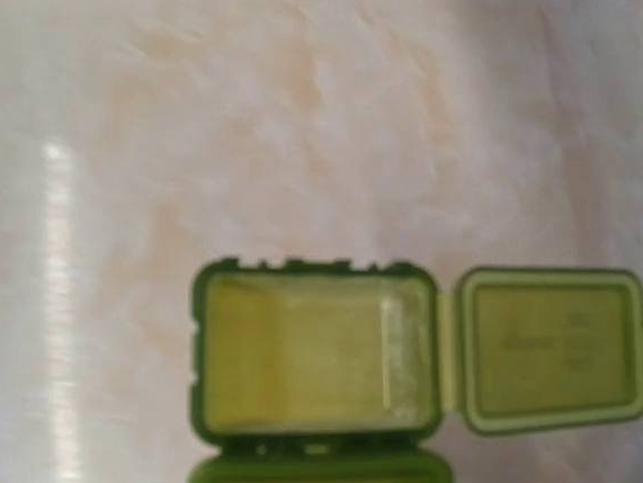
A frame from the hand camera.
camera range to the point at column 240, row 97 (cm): 22.1
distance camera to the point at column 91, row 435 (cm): 18.2
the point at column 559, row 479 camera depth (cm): 18.9
